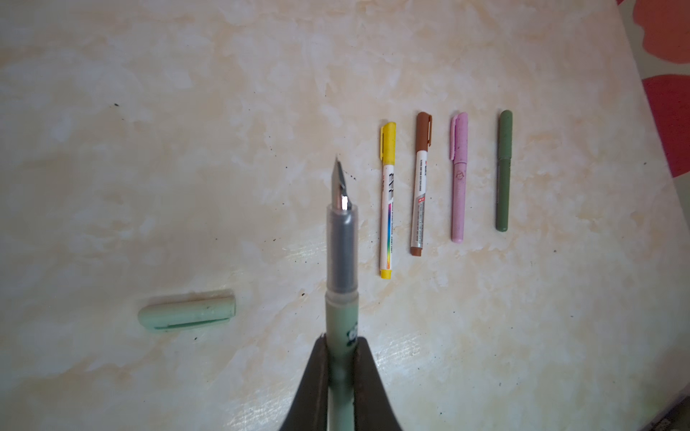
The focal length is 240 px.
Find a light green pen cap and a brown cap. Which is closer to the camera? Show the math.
Light green pen cap: at (178, 316), depth ≈ 16.6 cm
Brown cap: at (422, 144), depth ≈ 25.0 cm
Compare the depths: 16.6 < 25.0
Closer to the camera: light green pen cap
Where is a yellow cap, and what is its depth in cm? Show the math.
Pixel: (386, 144)
Endpoints: (386, 164), (388, 122)
Size in the image = sqrt((388 - 386)^2 + (164 - 122)^2) = 42 px
Real size ≈ 3.9 cm
Distance from the camera = focal length * real size / size in the image = 240 * 3.9 / 42 = 22.3 cm
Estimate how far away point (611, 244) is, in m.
0.336
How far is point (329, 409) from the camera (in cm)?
8.2
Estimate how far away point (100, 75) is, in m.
0.179
